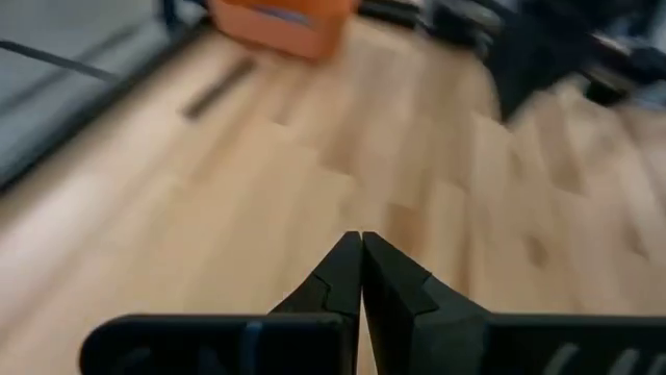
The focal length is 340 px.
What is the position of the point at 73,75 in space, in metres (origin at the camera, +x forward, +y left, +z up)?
(1.658, 1.302, 0.571)

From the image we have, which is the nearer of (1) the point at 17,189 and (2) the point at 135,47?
(1) the point at 17,189

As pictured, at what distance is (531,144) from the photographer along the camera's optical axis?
1.419 feet

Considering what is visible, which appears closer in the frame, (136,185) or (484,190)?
(136,185)

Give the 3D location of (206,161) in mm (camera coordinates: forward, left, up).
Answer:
(342, 131, 29)

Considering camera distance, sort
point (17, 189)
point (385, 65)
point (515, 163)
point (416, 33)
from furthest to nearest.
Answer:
point (416, 33) > point (385, 65) > point (515, 163) > point (17, 189)

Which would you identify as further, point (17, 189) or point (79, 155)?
point (79, 155)

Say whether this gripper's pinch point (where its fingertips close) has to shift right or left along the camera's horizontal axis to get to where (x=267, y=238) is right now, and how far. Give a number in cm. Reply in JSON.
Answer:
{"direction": "left", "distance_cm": 6.9}

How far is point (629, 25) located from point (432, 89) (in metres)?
0.246

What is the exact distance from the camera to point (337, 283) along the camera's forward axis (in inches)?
2.74

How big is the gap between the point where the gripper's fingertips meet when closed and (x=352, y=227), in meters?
0.208

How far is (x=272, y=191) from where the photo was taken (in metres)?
0.330

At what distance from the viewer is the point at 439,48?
564 millimetres

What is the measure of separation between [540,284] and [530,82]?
0.589ft

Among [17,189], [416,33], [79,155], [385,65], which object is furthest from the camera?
[416,33]

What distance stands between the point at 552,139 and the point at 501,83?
0.208 m

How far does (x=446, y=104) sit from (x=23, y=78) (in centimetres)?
204.3

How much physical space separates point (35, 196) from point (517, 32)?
1.427ft

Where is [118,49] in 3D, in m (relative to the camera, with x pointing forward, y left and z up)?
(1.848, 1.202, 0.780)

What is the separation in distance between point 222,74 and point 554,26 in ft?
1.198

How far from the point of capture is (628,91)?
25.7 cm

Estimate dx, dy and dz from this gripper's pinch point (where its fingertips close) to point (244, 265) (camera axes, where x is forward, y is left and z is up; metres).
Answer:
(0.169, 0.086, -0.043)

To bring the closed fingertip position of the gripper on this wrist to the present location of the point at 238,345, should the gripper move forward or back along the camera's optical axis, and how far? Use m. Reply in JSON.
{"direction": "back", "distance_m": 0.075}

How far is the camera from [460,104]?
46.8 centimetres

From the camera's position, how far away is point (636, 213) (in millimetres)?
378

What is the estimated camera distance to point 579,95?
20.84 inches

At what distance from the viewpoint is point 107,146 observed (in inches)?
13.26
